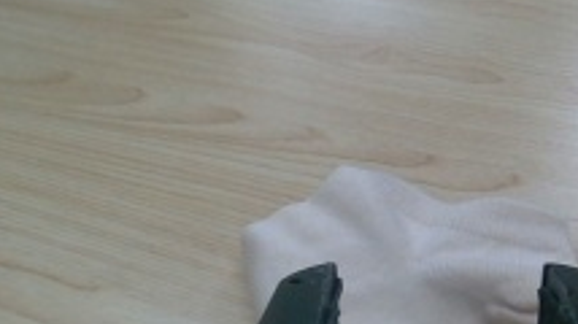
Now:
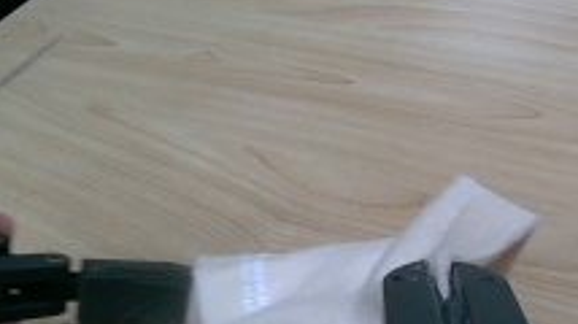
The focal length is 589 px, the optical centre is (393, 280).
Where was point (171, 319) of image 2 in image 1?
out of view
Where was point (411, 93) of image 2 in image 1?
[85, 0]
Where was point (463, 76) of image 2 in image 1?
out of view
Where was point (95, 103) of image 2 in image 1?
out of view
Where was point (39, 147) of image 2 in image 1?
out of view
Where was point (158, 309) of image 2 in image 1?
out of view
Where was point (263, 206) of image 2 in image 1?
out of view
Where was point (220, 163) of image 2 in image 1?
out of view
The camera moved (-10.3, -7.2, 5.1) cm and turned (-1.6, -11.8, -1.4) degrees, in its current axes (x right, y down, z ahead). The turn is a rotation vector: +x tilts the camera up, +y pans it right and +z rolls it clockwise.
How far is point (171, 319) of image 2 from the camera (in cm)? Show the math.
In image 1: out of view, so can't triangulate
Estimated depth ≈ 21.2 cm
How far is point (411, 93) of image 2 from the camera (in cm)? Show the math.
In image 1: (85, 0)
Lens distortion: small
With the camera's turn undone = (85, 0) rotated by (1.6, 11.8, 1.4) degrees = (230, -3)
Shift in x = 230 − 411 = -181 px
Pixels from centre = 230 − 393 = -163 px
Depth = (focal length × move right − pixels from centre × move ahead) / shift = (589 × (-10.3) − (-163) × 5.1) / (-181) = (-6066.7 − (-831.3)) / (-181) = -5235.4 / (-181) = 28.9 cm
